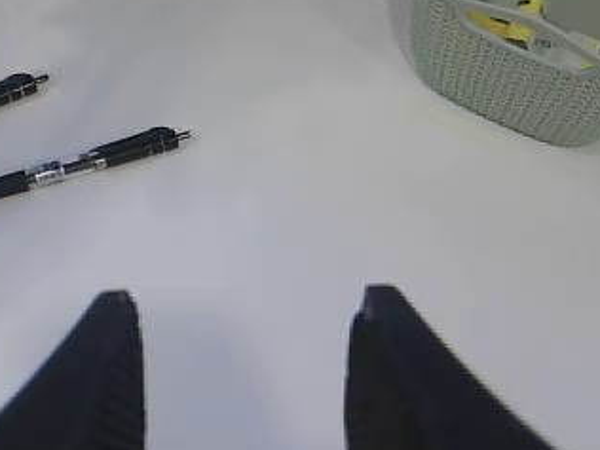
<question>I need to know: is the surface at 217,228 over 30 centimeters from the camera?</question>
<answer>yes</answer>
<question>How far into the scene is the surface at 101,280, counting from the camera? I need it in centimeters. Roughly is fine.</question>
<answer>Somewhere near 48 centimeters.</answer>
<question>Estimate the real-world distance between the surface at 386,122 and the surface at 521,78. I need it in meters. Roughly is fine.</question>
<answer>About 0.09 meters.</answer>
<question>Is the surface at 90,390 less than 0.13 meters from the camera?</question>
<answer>yes</answer>
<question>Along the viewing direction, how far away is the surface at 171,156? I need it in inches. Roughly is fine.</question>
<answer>I'd estimate 21 inches.</answer>
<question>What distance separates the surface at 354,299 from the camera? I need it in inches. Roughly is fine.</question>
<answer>The depth is 19 inches.</answer>
